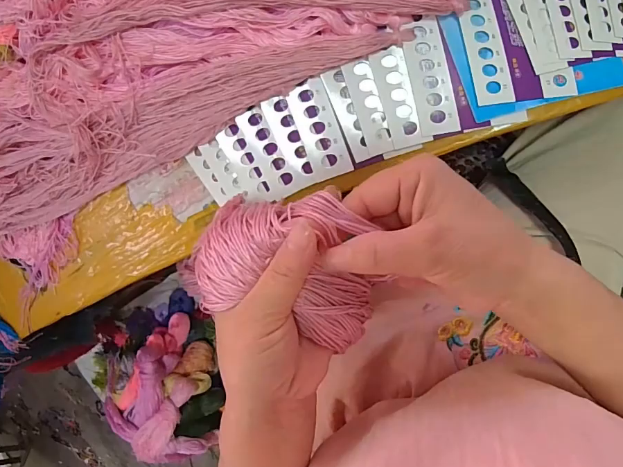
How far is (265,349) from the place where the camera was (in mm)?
205

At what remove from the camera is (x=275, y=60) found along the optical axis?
0.298m

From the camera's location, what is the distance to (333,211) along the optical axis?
0.693ft

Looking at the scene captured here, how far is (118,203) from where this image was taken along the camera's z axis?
1.279 feet

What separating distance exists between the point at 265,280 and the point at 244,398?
0.065 m

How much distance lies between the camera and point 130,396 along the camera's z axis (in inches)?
34.55

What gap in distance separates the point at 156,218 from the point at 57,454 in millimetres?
1621

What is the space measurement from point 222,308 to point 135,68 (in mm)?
205

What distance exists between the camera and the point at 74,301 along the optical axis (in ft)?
1.417

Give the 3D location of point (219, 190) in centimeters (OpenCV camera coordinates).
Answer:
(-7.8, -3.7, 36.0)

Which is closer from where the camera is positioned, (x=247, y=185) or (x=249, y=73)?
(x=249, y=73)

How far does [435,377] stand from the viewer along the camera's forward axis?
28.4cm

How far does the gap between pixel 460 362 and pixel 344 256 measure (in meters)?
0.146

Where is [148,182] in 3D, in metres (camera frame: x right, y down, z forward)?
(-0.151, -0.049, 0.377)

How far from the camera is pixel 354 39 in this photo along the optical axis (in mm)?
293

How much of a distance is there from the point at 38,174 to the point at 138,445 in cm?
73.8

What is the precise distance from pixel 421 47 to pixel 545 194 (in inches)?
7.44

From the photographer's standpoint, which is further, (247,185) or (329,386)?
(247,185)

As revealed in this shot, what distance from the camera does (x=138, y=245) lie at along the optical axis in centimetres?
39.3

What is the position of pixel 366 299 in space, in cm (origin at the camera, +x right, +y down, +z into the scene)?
(3.1, 3.8, 24.4)
